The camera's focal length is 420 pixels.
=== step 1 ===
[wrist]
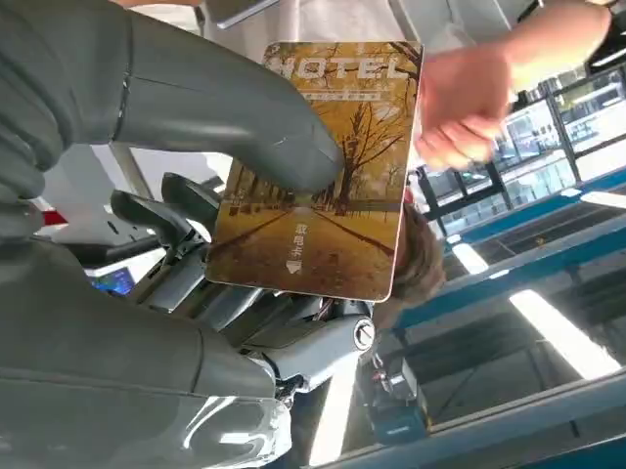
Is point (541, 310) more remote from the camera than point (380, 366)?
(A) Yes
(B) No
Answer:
(A) Yes
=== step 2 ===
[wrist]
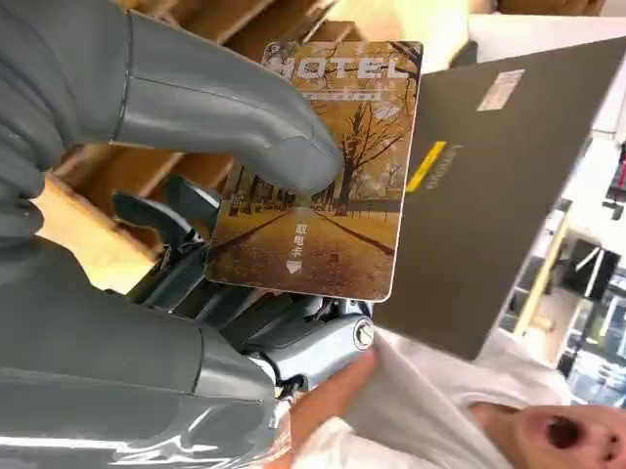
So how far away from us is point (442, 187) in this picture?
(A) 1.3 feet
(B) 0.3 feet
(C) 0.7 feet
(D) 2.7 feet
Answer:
(A) 1.3 feet
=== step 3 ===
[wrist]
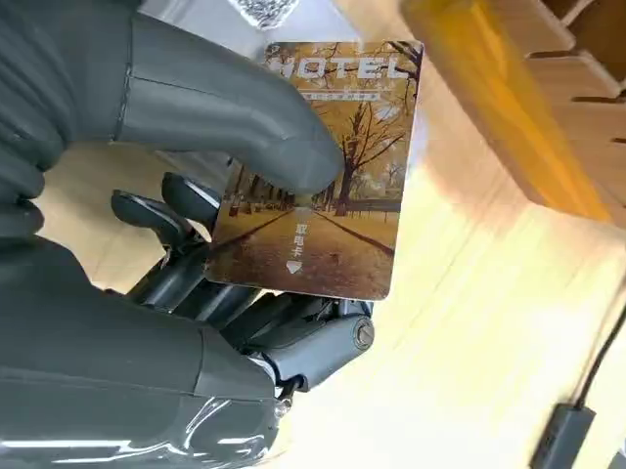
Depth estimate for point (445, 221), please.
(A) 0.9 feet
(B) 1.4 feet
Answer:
(A) 0.9 feet
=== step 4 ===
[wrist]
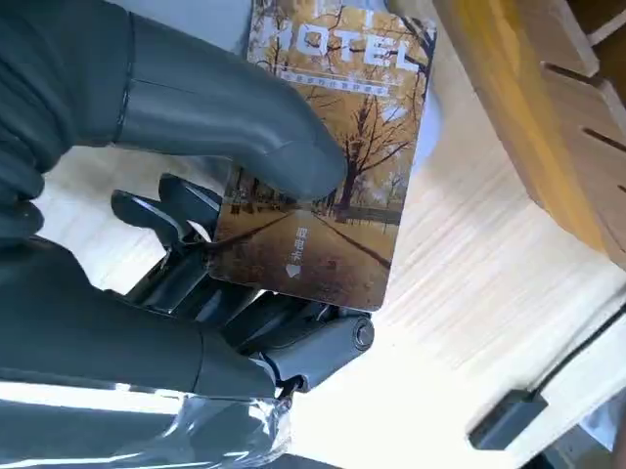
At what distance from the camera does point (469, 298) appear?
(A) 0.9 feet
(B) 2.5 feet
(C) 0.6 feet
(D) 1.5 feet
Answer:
(A) 0.9 feet
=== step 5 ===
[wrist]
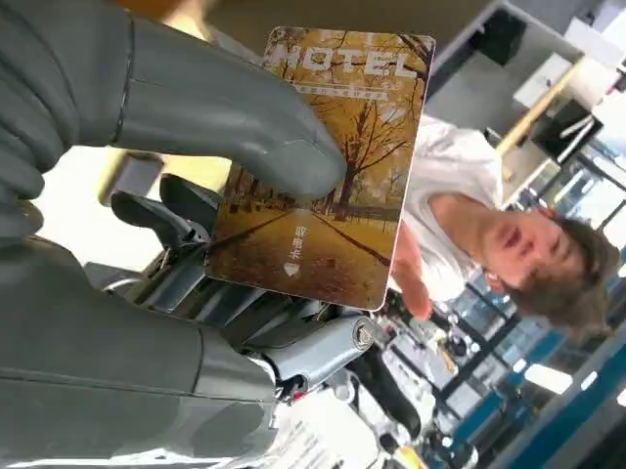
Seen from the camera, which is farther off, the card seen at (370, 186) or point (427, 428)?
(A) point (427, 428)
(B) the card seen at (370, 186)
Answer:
(A) point (427, 428)
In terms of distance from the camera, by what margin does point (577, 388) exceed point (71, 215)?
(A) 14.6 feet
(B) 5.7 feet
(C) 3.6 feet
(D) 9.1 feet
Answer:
(D) 9.1 feet
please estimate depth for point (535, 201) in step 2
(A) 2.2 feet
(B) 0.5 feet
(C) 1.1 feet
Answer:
(C) 1.1 feet
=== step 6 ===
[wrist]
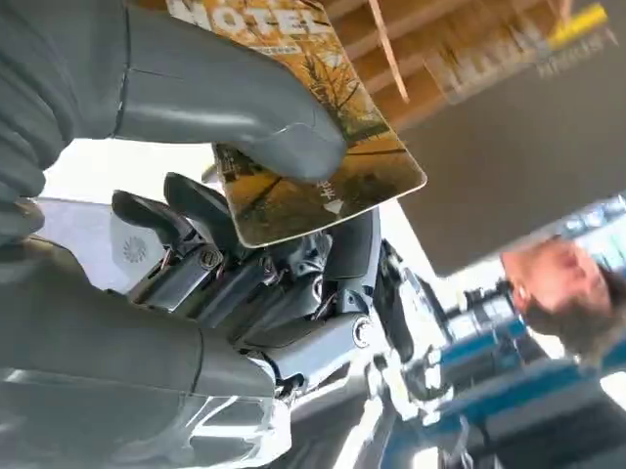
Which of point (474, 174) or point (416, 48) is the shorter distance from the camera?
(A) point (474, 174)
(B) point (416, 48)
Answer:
(B) point (416, 48)
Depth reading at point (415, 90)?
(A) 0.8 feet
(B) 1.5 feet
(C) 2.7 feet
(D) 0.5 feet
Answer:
(A) 0.8 feet
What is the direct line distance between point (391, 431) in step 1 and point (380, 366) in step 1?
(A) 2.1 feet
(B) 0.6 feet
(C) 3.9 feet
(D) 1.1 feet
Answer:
(D) 1.1 feet
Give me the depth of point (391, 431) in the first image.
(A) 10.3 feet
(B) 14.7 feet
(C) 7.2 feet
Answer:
(C) 7.2 feet
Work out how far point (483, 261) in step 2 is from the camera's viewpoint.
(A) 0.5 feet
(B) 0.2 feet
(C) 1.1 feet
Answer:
(C) 1.1 feet
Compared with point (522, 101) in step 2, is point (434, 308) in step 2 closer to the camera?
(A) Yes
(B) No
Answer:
(A) Yes
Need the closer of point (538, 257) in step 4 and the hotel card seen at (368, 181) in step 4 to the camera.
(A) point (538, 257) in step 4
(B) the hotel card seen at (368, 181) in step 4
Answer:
(B) the hotel card seen at (368, 181) in step 4
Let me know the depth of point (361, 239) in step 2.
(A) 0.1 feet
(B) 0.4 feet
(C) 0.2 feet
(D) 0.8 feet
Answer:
(B) 0.4 feet
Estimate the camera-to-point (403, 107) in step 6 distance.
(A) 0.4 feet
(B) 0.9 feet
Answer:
(B) 0.9 feet
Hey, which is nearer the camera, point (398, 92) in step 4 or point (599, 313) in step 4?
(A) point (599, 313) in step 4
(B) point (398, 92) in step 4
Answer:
(B) point (398, 92) in step 4
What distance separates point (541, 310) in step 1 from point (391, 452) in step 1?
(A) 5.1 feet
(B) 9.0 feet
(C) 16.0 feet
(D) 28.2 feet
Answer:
(A) 5.1 feet
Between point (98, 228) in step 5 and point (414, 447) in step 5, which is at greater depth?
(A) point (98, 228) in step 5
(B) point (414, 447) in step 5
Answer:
(B) point (414, 447) in step 5
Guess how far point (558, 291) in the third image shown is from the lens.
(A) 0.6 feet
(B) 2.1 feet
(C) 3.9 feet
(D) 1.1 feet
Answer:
(D) 1.1 feet
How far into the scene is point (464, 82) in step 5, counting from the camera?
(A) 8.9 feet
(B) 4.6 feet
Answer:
(A) 8.9 feet
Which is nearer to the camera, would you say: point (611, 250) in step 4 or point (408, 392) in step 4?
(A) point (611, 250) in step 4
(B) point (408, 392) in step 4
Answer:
(A) point (611, 250) in step 4
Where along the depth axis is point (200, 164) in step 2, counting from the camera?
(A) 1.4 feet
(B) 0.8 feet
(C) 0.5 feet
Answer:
(B) 0.8 feet
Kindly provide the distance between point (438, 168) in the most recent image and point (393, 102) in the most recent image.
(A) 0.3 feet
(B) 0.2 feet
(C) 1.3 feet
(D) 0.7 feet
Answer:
(A) 0.3 feet
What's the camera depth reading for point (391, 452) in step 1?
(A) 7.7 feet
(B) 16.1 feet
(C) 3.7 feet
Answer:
(A) 7.7 feet
